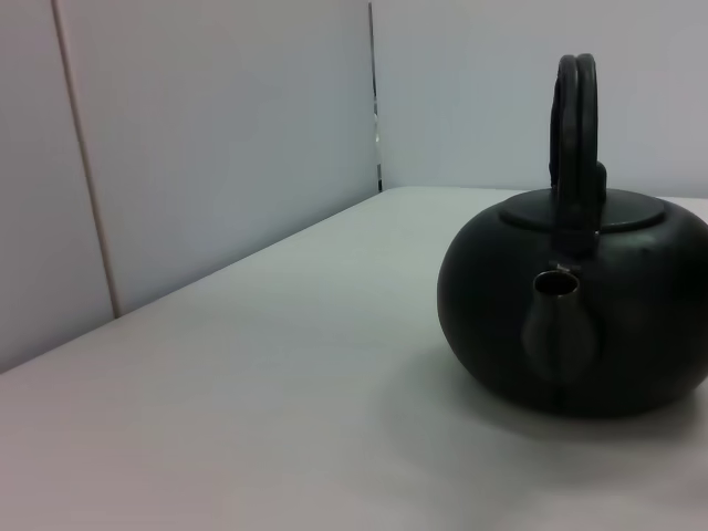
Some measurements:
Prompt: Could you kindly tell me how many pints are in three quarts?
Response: There are six pints in three quarts.

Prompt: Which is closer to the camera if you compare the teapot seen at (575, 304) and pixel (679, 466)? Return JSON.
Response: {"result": "teapot seen at (575, 304)"}

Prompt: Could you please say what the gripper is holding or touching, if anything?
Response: Nothing that can be seen.

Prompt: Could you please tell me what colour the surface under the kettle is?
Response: The surface under the kettle is white.

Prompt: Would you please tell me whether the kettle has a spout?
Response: Yes, the kettle has a spout.

